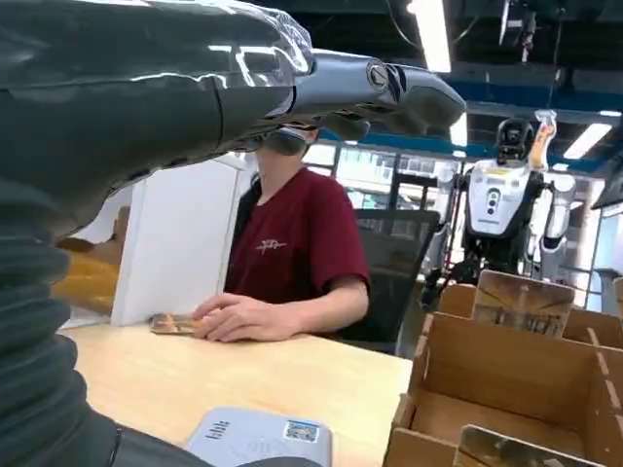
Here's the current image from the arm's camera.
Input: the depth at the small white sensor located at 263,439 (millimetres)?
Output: 246 millimetres.
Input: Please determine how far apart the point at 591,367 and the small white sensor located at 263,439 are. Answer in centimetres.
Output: 19.2 centimetres.
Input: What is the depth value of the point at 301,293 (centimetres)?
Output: 84.6 centimetres.
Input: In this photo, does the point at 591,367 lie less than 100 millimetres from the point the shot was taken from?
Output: No.
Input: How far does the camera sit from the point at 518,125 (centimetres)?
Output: 187.1 centimetres.
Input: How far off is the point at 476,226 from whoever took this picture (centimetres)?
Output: 182.6 centimetres.
